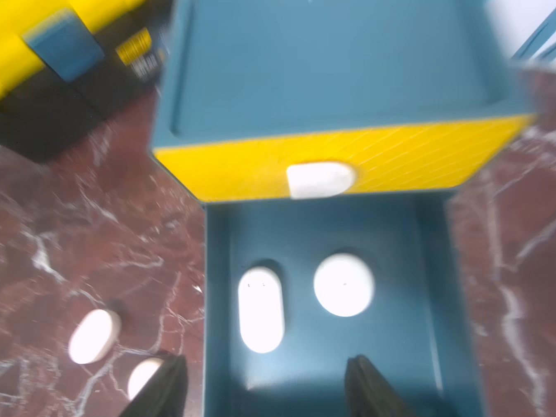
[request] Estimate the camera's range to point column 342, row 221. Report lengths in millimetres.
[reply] 271 millimetres from the camera.
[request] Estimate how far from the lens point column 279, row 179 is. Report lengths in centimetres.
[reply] Its depth is about 17.6 centimetres.
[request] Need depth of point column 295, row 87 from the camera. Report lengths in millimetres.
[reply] 153 millimetres from the camera.
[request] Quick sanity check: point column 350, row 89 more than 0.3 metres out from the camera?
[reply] no
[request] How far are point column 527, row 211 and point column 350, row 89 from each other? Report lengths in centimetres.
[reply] Roughly 31.4 centimetres in a straight line.
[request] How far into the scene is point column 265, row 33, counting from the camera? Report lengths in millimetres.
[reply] Estimated at 171 millimetres.
